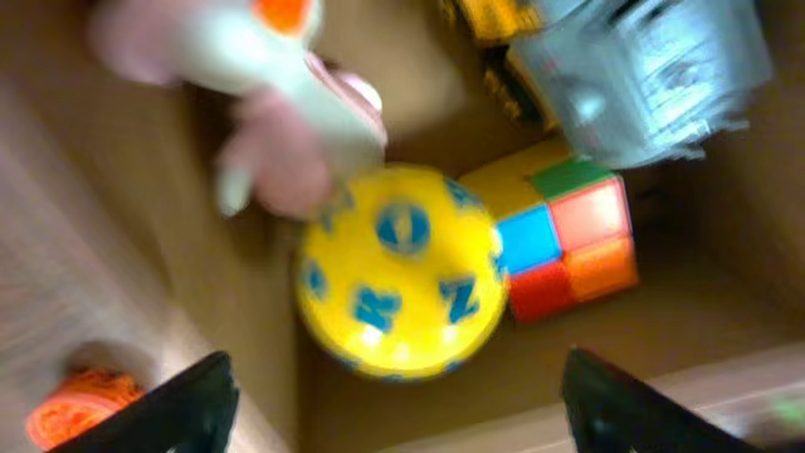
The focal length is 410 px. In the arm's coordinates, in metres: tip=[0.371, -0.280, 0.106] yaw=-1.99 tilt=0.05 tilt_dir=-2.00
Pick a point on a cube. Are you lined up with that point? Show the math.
Cube: pixel (601, 268)
Going straight down, the gripper lands at: (395, 268)
Error right in the picture ≈ 0.080 m
Error up in the picture ≈ -0.010 m
Picture right, in the arm's axes = (cos(yaw), sin(yaw)) = (cos(-1.99), sin(-1.99)) = (-0.407, -0.913)
Picture up, in the arm's axes = (-sin(yaw), cos(yaw)) = (0.913, -0.407)
Move = error right × picture right + error up × picture up = 0.080 × (-0.407, -0.913) + (-0.010) × (0.913, -0.407) = (-0.042, -0.069) m
Goal = tip + move = (0.371, -0.280) + (-0.042, -0.069) = (0.329, -0.349) m
Length of the move = √((-0.042)² + (-0.069)²) = 0.081 m
Lined up (within 0.02 m)? 0.081 ≥ 0.02, so no
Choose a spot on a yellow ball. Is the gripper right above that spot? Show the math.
Yellow ball: pixel (400, 287)
Going straight down, the gripper lands at: (395, 268)
Error right in the picture ≈ 0.002 m
Error up in the picture ≈ -0.007 m
Picture right, in the arm's axes = (cos(yaw), sin(yaw)) = (cos(-1.99), sin(-1.99)) = (-0.407, -0.913)
Picture up, in the arm's axes = (-sin(yaw), cos(yaw)) = (0.913, -0.407)
Move = error right × picture right + error up × picture up = 0.002 × (-0.407, -0.913) + (-0.007) × (0.913, -0.407) = (-0.007, 0.001) m
Goal = tip + move = (0.371, -0.280) + (-0.007, 0.001) = (0.364, -0.279) m
Length of the move = √((-0.007)² + 0.001²) = 0.007 m
Lined up (within 0.02 m)? 0.007 < 0.02, so yes
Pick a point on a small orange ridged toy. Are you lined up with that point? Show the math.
Small orange ridged toy: pixel (96, 391)
Going straight down, the gripper lands at: (395, 268)
Error right in the picture ≈ -0.168 m
Error up in the picture ≈ -0.115 m
Picture right, in the arm's axes = (cos(yaw), sin(yaw)) = (cos(-1.99), sin(-1.99)) = (-0.407, -0.913)
Picture up, in the arm's axes = (-sin(yaw), cos(yaw)) = (0.913, -0.407)
Move = error right × picture right + error up × picture up = -0.168 × (-0.407, -0.913) + (-0.115) × (0.913, -0.407) = (-0.037, 0.200) m
Goal = tip + move = (0.371, -0.280) + (-0.037, 0.200) = (0.334, -0.080) m
Length of the move = √((-0.037)² + 0.200²) = 0.203 m
Lined up (within 0.02 m)? 0.203 ≥ 0.02, so no
